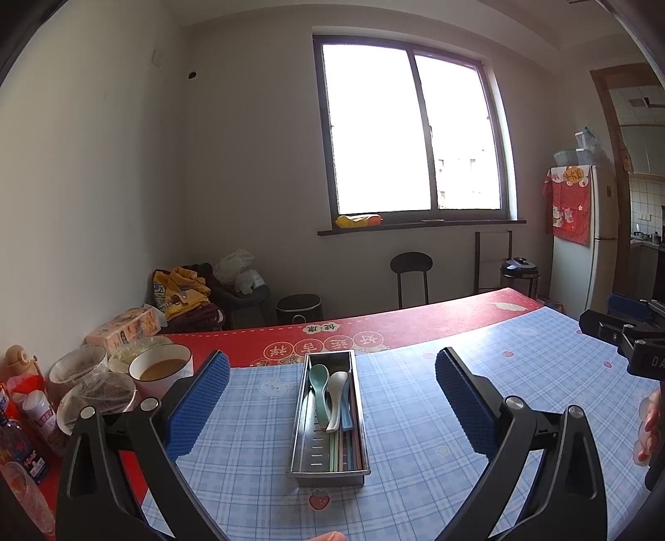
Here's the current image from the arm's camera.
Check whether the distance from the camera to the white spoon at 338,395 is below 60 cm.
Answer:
yes
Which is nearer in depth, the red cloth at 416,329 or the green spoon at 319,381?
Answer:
The green spoon, by the look of it.
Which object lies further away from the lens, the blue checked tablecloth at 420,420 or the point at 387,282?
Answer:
Looks like the point at 387,282.
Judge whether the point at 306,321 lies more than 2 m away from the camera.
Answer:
no
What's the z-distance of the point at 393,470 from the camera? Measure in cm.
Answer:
The point at 393,470 sits about 24.9 cm away.
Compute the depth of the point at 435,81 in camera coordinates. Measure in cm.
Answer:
The point at 435,81 sits about 136.7 cm away.
